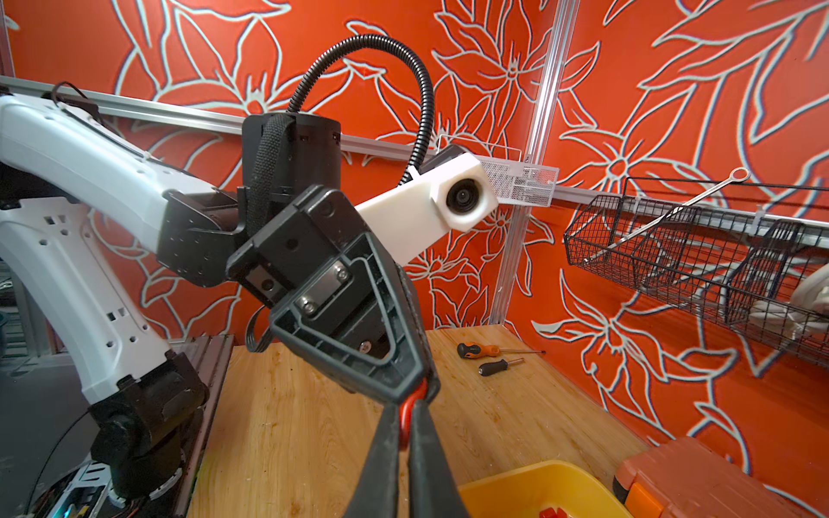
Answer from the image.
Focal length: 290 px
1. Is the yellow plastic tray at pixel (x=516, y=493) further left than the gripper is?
No
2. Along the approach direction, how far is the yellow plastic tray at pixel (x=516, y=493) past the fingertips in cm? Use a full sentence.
In the pointing direction, the distance still to close between the jaws and the yellow plastic tray at pixel (x=516, y=493) is 14.3 centimetres.
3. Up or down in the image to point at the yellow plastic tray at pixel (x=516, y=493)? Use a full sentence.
To line up on the yellow plastic tray at pixel (x=516, y=493), the camera view shows the gripper should go down.
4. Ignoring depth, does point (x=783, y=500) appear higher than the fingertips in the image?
No.
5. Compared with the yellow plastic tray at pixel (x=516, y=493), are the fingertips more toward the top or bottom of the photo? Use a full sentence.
The fingertips are closer to the top edge than the yellow plastic tray at pixel (x=516, y=493).
